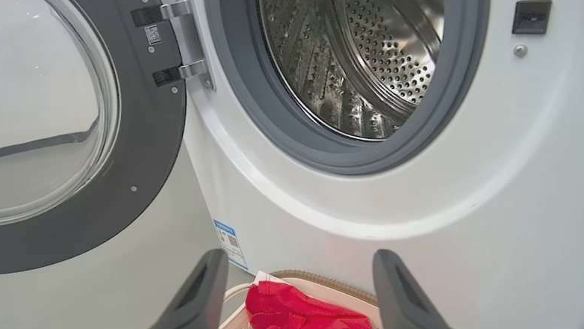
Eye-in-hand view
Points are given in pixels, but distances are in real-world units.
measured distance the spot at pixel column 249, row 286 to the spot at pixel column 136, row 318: 29.4cm
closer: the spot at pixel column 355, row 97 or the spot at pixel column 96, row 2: The spot at pixel column 96, row 2
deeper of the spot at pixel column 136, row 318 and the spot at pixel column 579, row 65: The spot at pixel column 136, row 318
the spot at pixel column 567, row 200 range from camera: 25.9cm
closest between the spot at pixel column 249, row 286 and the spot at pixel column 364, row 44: The spot at pixel column 249, row 286
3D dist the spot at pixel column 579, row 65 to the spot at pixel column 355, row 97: 45.6cm
